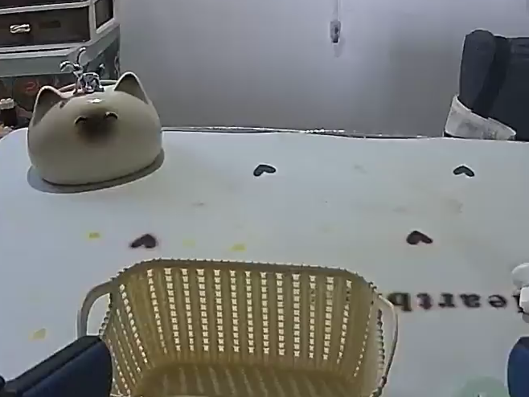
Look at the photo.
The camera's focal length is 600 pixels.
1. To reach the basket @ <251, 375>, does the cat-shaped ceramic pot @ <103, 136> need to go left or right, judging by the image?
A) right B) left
A
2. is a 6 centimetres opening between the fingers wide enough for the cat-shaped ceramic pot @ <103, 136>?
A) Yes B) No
B
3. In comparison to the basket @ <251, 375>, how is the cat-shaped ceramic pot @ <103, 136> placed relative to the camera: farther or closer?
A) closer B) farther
B
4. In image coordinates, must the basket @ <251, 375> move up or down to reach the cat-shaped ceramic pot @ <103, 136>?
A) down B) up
B
